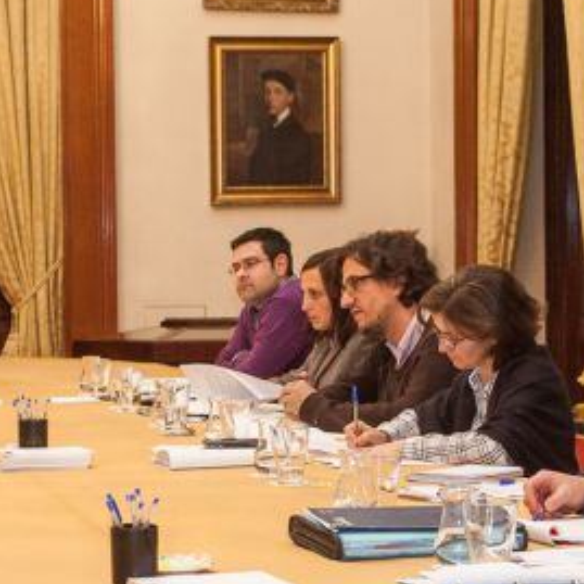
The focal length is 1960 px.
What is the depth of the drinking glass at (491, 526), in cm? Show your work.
Opposite edges: (485, 491), (485, 561)
Physical size ~ 11.8 cm
Size in pixels = 561 - 491 = 70 px
Distance = focal length * physical size / size in pixels = 1960 * 11.8 / 70 = 330.4 cm
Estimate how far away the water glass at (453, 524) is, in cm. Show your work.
Opposite edges: (454, 485), (452, 564)
Physical size ~ 13.4 cm
Size in pixels = sqrt((454 - 452)**2 + (564 - 485)**2) = 79 px
Distance = focal length * physical size / size in pixels = 1960 * 13.4 / 79 = 332.5 cm
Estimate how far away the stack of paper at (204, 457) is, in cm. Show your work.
Opposite edges: (154, 457), (255, 457)
Physical size ~ 25.5 cm
Size in pixels = 255 - 154 = 101 px
Distance = focal length * physical size / size in pixels = 1960 * 25.5 / 101 = 494.9 cm
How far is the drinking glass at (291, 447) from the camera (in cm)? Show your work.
Opposite edges: (288, 419), (288, 486)
Physical size ~ 15.8 cm
Size in pixels = 486 - 419 = 67 px
Distance = focal length * physical size / size in pixels = 1960 * 15.8 / 67 = 462.2 cm
